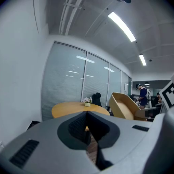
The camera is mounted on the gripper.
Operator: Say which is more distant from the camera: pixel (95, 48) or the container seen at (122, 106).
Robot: pixel (95, 48)
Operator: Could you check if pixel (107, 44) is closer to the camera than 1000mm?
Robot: nope
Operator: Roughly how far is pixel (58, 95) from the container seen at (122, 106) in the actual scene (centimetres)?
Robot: 127.7cm
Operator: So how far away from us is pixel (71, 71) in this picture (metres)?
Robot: 1.270m
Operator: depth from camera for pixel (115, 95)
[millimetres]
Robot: 222mm
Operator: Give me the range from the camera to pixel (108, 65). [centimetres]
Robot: 191.2cm
